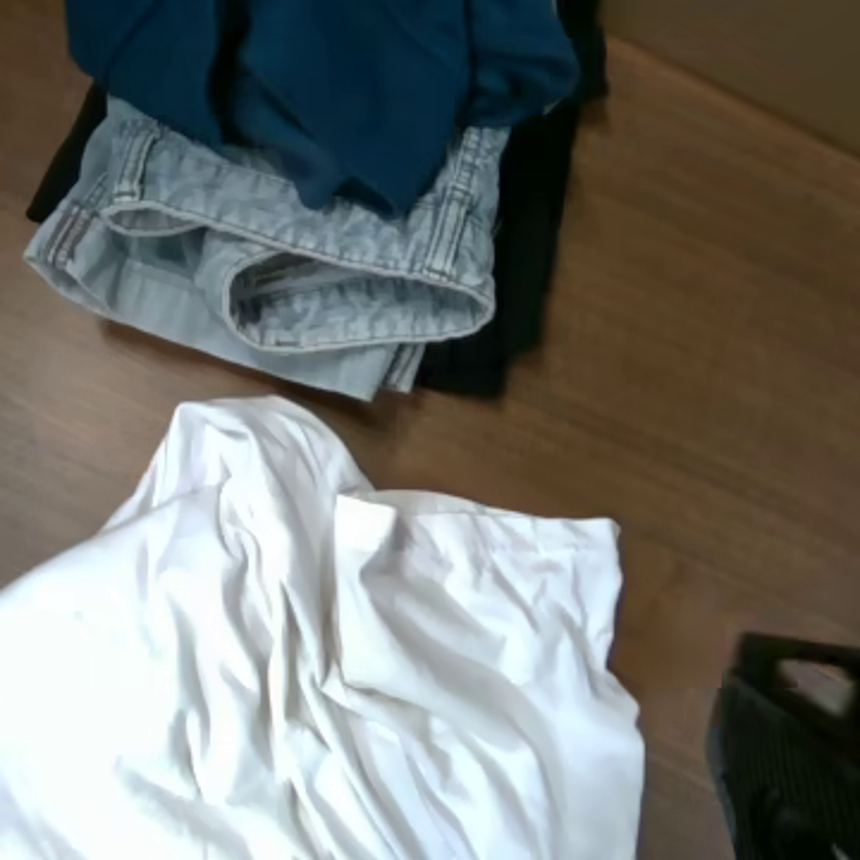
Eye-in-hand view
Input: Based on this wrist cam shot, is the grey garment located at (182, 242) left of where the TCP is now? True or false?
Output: true
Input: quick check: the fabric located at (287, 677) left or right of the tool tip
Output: left
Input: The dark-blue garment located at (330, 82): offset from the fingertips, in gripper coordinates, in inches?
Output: left 0.2, up 2.4, forward 12.1
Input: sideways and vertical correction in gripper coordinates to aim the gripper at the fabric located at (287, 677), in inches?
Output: left 1.0, down 7.4
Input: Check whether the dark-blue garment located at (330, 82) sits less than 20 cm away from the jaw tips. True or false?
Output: false
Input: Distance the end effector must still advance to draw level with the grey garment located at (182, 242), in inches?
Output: 12.5
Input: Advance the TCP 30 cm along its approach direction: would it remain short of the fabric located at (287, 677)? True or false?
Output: false
